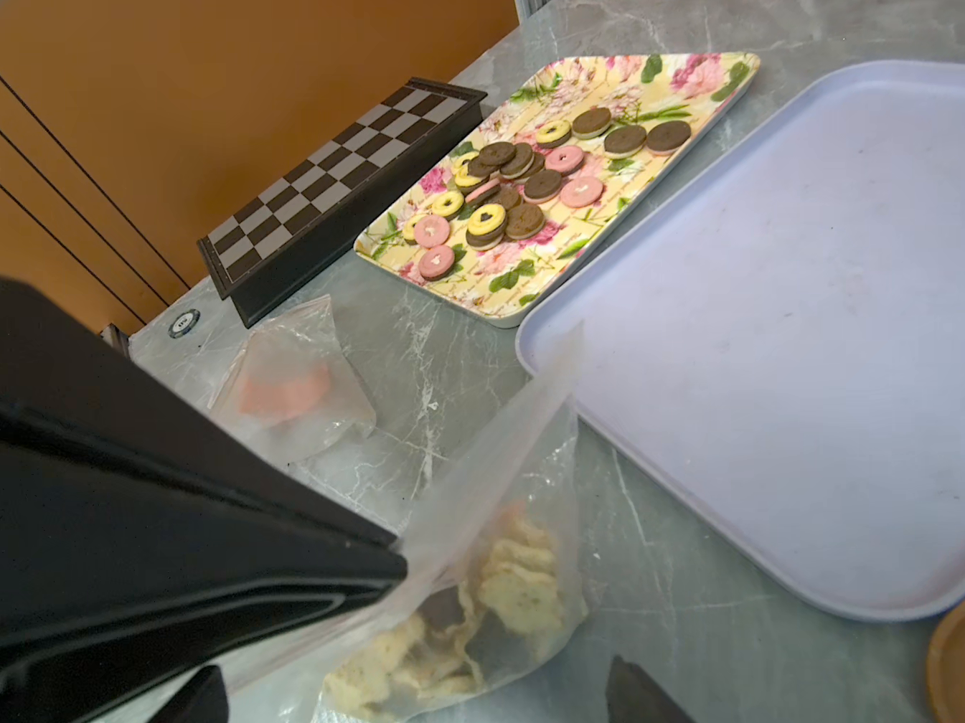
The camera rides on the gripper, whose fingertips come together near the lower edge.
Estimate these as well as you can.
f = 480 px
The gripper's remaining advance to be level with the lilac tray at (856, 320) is 17.0 cm.
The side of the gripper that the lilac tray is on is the right.
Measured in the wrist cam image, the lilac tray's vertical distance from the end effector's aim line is 2.1 cm up.
